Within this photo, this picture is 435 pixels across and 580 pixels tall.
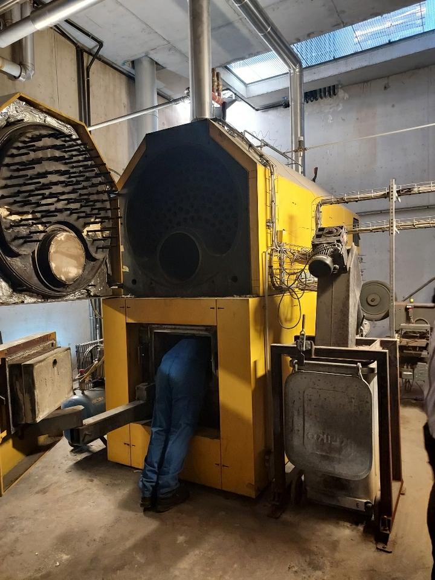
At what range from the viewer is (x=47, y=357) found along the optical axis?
4.30 feet

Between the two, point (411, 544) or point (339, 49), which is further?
point (339, 49)

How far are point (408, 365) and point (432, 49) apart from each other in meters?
4.27

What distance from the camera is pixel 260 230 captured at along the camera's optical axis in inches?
99.7

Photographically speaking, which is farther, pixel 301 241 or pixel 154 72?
pixel 154 72

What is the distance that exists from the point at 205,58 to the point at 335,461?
304 cm

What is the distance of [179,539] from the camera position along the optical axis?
7.07 ft

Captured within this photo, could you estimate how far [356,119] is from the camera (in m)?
6.30

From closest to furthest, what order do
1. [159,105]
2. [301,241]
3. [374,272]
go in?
[301,241], [159,105], [374,272]

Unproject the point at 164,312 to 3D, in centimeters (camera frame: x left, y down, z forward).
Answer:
(38, 16, 276)

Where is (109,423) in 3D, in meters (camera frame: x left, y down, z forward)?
(0.58, 0.72, 2.08)

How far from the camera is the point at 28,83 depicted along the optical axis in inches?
168

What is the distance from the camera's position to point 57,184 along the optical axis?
1605 mm

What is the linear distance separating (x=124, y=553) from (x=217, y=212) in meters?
2.14

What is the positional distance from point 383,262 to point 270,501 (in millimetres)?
4636

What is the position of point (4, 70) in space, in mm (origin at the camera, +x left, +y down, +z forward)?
(1977, -2033, 3602)

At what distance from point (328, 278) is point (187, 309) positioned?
96 cm

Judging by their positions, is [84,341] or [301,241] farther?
[84,341]

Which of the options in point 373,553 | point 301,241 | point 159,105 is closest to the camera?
point 373,553

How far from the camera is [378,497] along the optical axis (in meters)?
2.38

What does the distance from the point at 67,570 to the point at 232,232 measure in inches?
84.2

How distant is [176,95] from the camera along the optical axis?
21.4 feet

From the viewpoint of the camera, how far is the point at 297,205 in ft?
10.7
